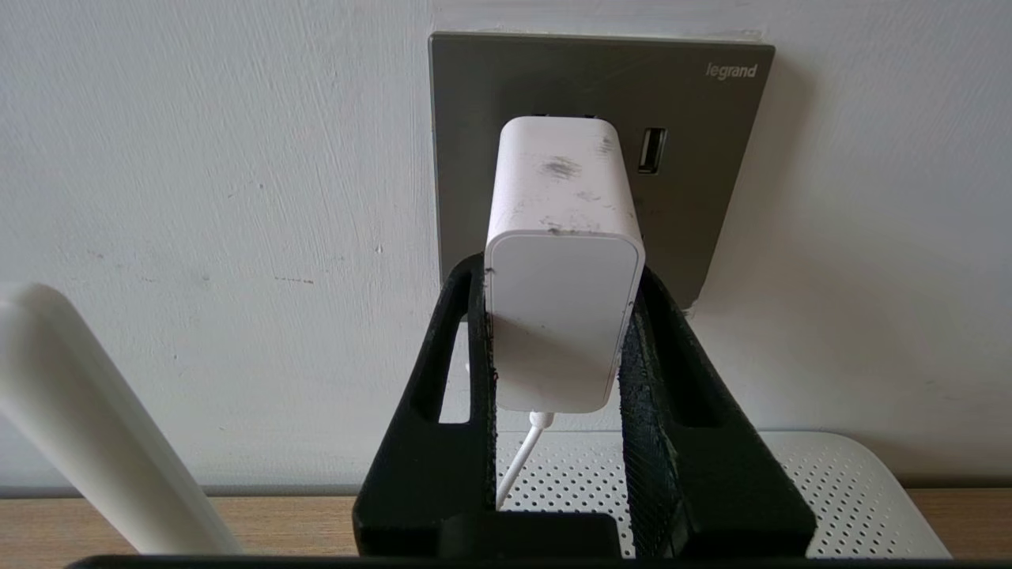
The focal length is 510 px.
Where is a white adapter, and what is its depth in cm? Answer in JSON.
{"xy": [564, 246], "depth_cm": 10.0}
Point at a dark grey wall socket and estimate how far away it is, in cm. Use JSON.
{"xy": [673, 89], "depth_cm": 13.5}
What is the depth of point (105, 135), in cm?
14.8
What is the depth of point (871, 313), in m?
0.19
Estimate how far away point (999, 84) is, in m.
0.14
